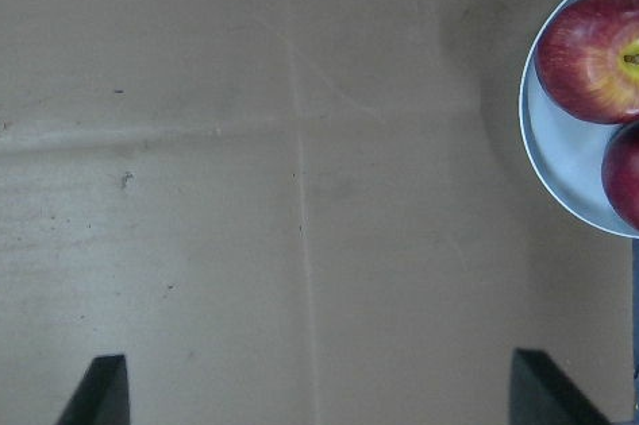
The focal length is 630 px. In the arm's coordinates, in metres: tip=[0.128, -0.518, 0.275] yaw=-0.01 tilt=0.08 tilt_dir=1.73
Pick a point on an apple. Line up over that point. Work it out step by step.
Apple: at (609, 60)
Spot straight below the gripper: (293, 212)
Error right in the image ~ 0.178 m
Error up in the image ~ 0.092 m
Image right, in the arm's axes = (cos(yaw), sin(yaw)) = (cos(-0.01), sin(-0.01)) = (1.000, -0.010)
Image up, in the arm's axes = (-sin(yaw), cos(yaw)) = (0.010, 1.000)
Move = error right * image right + error up * image up = 0.178 * (1.000, -0.010) + 0.092 * (0.010, 1.000) = (0.179, 0.090) m
Target = tip + move = (0.128, -0.518) + (0.179, 0.090) = (0.307, -0.428) m
Length of the move = sqrt(0.179**2 + 0.090**2) = 0.200 m
Lined up before the move (within 0.02 m)? 0.200 >= 0.02, so no
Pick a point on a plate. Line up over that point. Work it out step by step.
Plate: at (565, 147)
Spot straight below the gripper: (293, 212)
Error right in the image ~ 0.181 m
Error up in the image ~ 0.040 m
Image right, in the arm's axes = (cos(yaw), sin(yaw)) = (cos(-0.01), sin(-0.01)) = (1.000, -0.010)
Image up, in the arm's axes = (-sin(yaw), cos(yaw)) = (0.010, 1.000)
Move = error right * image right + error up * image up = 0.181 * (1.000, -0.010) + 0.040 * (0.010, 1.000) = (0.181, 0.038) m
Target = tip + move = (0.128, -0.518) + (0.181, 0.038) = (0.309, -0.480) m
Length of the move = sqrt(0.181**2 + 0.038**2) = 0.185 m
Lined up before the move (within 0.02 m)? 0.185 >= 0.02, so no
